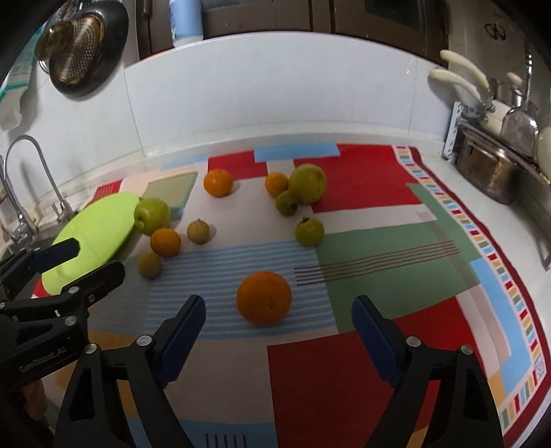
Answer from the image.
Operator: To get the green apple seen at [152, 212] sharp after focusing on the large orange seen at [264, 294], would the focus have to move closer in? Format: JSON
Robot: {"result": "no"}
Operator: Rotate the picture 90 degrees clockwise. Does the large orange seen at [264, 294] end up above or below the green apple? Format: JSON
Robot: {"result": "below"}
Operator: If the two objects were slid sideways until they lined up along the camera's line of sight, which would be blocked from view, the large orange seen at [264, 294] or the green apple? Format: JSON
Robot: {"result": "the green apple"}
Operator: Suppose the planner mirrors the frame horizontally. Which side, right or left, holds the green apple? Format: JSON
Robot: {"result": "right"}
